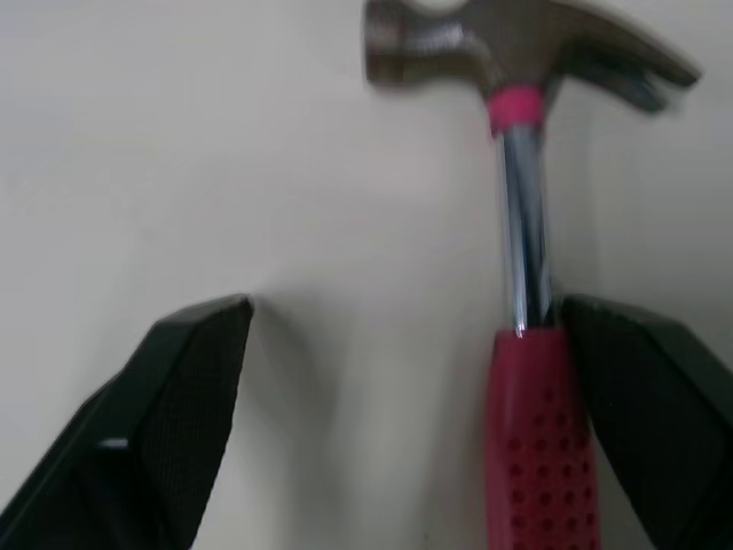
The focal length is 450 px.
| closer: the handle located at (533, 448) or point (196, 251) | The handle located at (533, 448). |
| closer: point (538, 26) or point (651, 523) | Point (651, 523). |
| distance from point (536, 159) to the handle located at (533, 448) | 0.058 m. |
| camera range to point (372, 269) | 0.103 m. |
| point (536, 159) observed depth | 0.095 m. |
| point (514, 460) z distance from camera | 0.083 m. |
